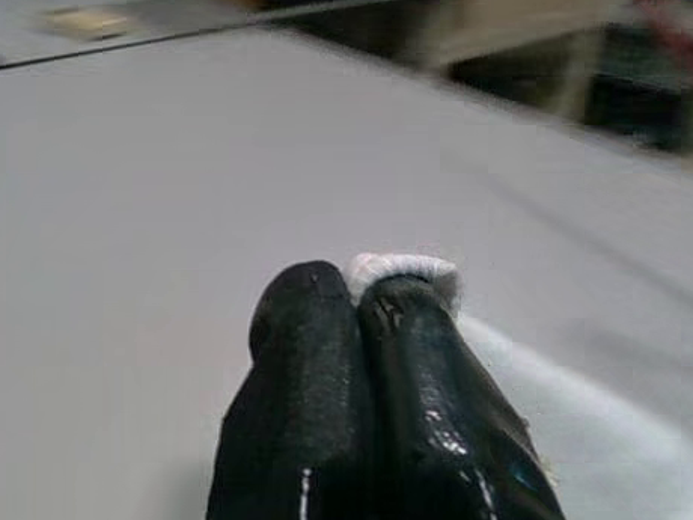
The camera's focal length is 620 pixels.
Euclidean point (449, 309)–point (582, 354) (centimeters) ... 25
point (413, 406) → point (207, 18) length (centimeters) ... 87
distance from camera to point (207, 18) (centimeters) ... 84
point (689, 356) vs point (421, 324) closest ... point (421, 324)
